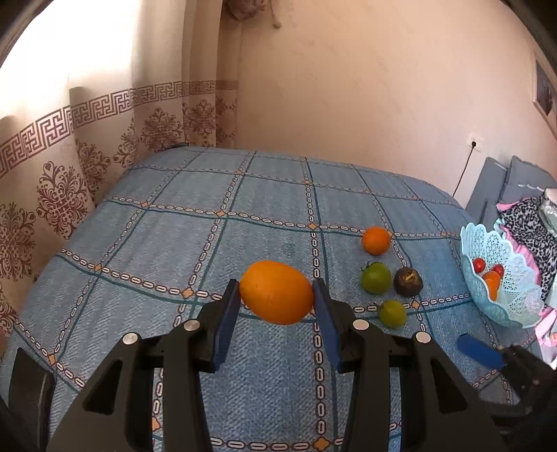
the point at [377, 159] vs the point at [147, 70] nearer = the point at [147, 70]
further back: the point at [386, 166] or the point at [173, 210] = the point at [386, 166]
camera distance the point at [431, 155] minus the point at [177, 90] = 56.7 cm
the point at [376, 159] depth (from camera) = 108.9 cm
